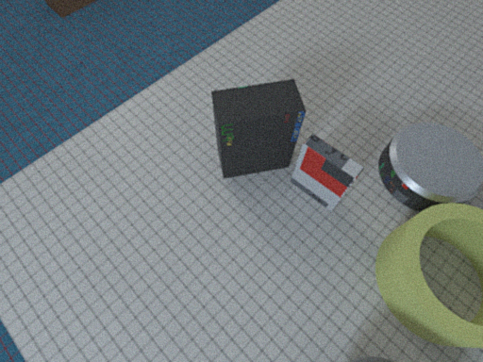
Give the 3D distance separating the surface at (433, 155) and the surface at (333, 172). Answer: approx. 10.9 cm
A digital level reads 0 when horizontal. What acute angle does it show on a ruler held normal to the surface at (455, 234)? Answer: approx. 0 degrees
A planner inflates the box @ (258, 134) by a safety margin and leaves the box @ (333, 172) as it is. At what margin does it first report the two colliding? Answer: approx. 1.0 cm
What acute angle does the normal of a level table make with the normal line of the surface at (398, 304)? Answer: approx. 90 degrees
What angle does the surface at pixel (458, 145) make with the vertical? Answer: approx. 90 degrees
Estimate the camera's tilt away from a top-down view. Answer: approx. 27 degrees
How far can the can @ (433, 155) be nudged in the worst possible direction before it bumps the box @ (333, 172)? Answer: approx. 4.7 cm
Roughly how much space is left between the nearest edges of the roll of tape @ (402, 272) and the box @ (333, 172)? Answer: approx. 5.1 cm
